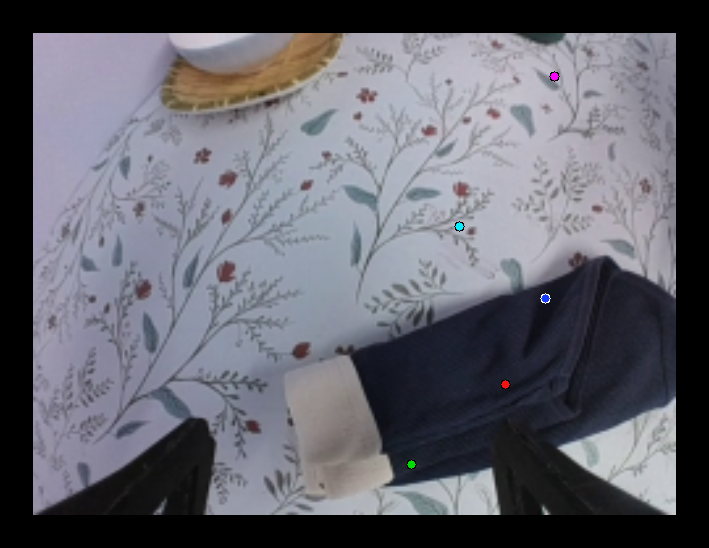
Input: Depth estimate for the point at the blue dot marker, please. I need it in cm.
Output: 17.0 centimeters
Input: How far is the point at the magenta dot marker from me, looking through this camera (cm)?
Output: 23.5 centimeters
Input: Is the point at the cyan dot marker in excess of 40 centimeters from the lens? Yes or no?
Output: no
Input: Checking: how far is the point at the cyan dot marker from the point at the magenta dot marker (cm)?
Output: 18.6 centimeters
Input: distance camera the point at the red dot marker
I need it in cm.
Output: 14.8 centimeters
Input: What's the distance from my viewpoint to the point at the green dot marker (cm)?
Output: 15.3 centimeters
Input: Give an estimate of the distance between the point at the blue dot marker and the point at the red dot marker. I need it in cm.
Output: 5.6 centimeters
